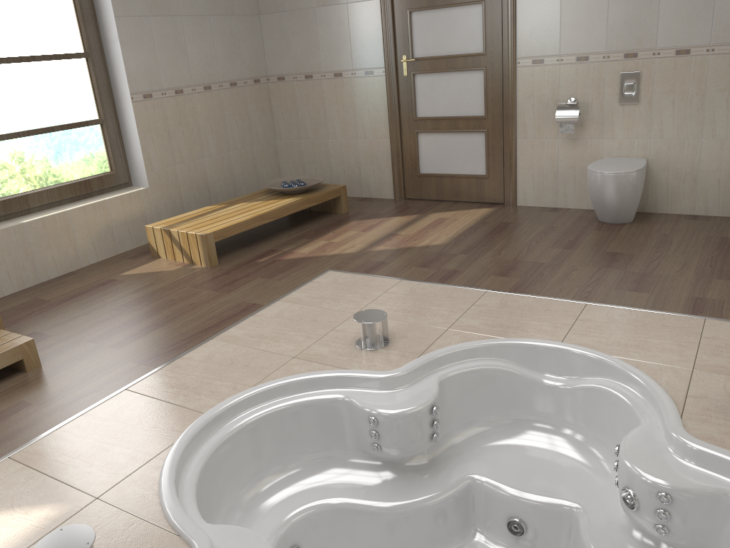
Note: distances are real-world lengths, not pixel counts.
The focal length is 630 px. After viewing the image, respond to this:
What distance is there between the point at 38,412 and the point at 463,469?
66.7 inches

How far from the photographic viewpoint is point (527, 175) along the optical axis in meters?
4.71

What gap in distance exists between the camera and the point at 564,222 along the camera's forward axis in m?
4.29

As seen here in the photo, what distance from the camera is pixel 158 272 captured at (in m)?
4.02

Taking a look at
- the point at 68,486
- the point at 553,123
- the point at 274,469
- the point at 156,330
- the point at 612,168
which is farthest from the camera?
the point at 553,123

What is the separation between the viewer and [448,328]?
289cm

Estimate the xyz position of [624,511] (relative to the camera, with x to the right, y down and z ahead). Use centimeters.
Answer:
(84, 77, 206)

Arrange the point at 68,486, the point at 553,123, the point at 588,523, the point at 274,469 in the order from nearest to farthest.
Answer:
the point at 68,486, the point at 588,523, the point at 274,469, the point at 553,123

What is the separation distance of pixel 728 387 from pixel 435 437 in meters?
1.06

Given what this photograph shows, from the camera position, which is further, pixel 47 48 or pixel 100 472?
pixel 47 48

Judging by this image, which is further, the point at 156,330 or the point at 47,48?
the point at 47,48

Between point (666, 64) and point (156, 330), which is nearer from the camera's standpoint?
point (156, 330)

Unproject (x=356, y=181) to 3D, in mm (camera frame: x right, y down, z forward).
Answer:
(-78, -807, 5523)

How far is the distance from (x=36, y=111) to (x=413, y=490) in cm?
340

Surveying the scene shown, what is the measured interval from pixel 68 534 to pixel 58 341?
5.65 feet

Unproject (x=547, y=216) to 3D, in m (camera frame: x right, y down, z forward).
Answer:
(1.29, -0.41, 4.47)

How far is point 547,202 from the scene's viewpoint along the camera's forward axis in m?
4.70

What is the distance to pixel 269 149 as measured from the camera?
577cm

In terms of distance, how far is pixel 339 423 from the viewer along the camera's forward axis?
2539 millimetres

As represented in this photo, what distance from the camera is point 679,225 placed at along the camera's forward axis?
4031 mm

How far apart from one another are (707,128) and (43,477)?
408 centimetres

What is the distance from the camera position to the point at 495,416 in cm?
272

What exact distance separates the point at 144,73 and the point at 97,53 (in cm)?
32
